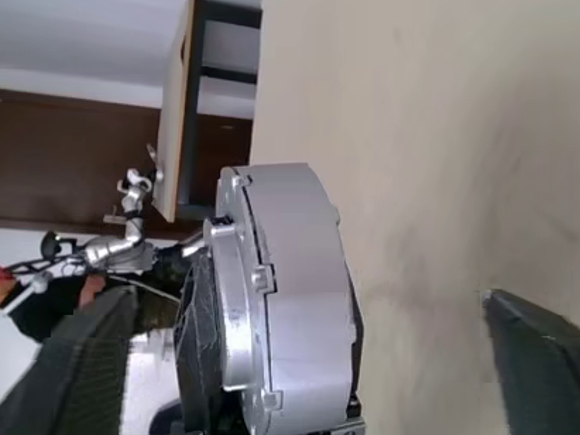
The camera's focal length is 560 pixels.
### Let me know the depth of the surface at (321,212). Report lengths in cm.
Around 16.3 centimetres.

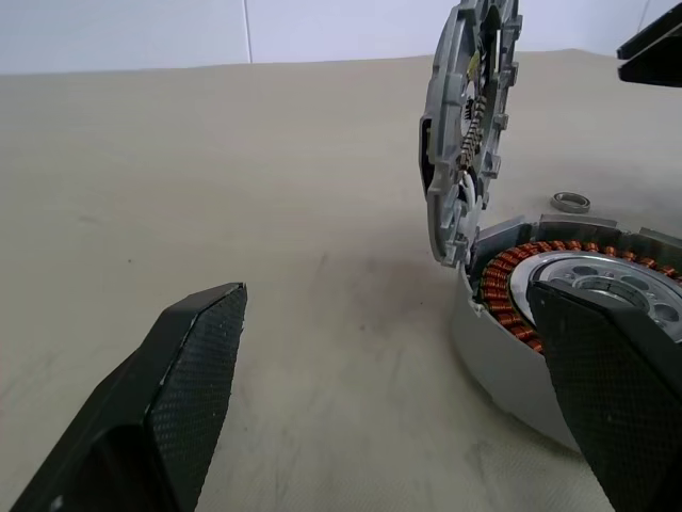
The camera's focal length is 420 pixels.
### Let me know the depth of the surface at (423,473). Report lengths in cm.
Around 11.1 centimetres.

